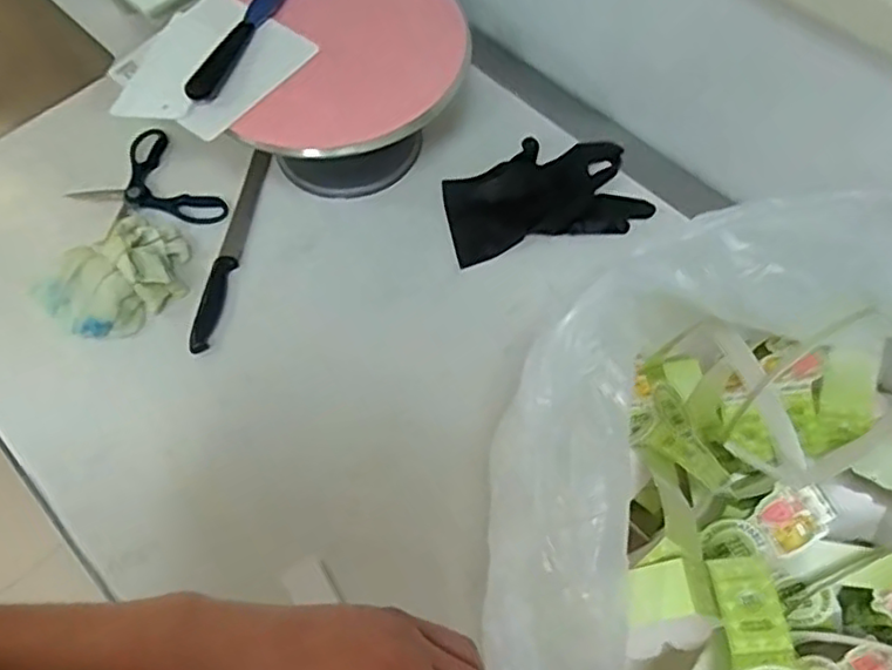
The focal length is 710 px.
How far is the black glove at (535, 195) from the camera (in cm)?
82.6
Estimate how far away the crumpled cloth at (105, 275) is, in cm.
78.2
